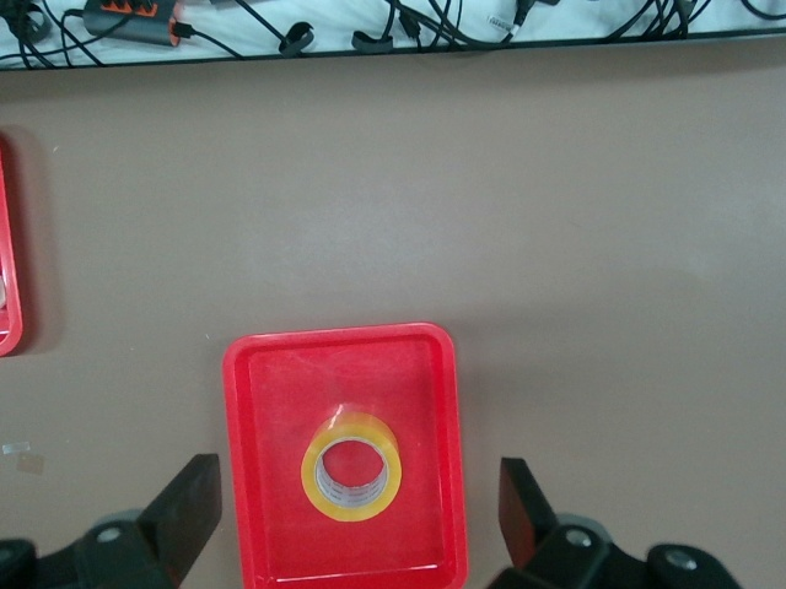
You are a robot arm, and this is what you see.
Q1. how do i move the hand so it points straight at the tape at 345,503, left/right and up/down
(in mm)
A1. Correction is 43 millimetres to the left and 216 millimetres down.

Q2. fingertips to the tape at 345,503, forward component along the approach axis only (mm)?
A2. I'd say 348 millimetres.

